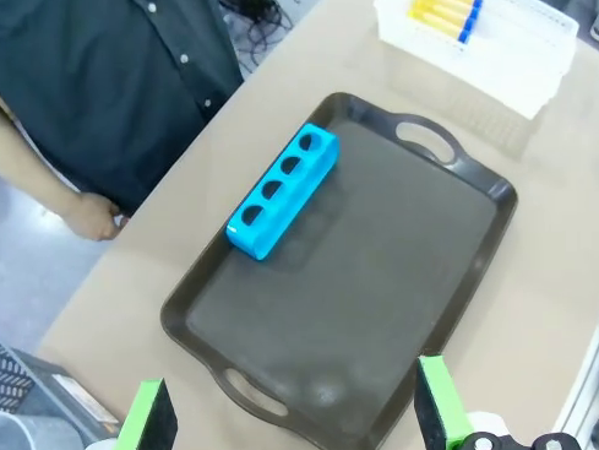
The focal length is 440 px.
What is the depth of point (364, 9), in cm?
65.4
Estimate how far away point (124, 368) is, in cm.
52.0
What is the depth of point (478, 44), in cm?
59.4
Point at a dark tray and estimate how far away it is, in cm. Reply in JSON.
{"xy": [366, 286], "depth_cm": 50.3}
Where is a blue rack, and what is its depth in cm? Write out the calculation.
Position in the image: (261, 220)
Endpoints: (240, 248), (326, 131)
Size in pixels = sqrt((326 - 240)^2 + (248 - 131)^2) = 145 px
Real size: about 17.3 cm
Depth = focal length * real size / size in pixels = 440 * 17.3 / 145 = 52.5 cm
